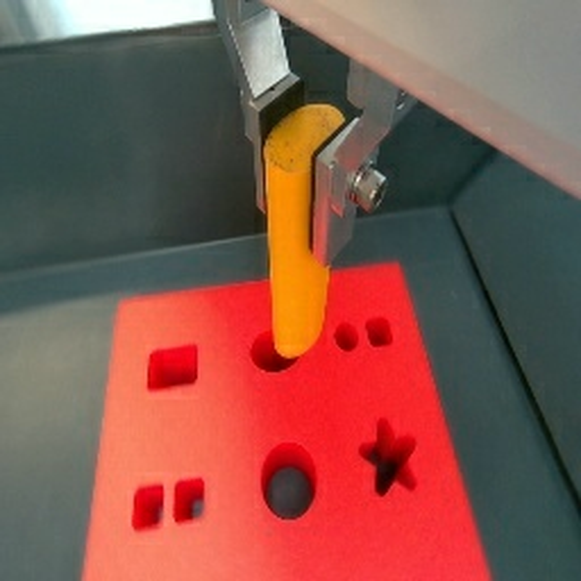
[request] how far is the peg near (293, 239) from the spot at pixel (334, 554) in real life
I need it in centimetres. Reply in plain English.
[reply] Close to 14.9 cm.
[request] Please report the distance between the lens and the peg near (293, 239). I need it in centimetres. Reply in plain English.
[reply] I'd estimate 13.9 cm.
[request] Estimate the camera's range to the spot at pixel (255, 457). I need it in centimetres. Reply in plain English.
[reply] About 23.0 cm.
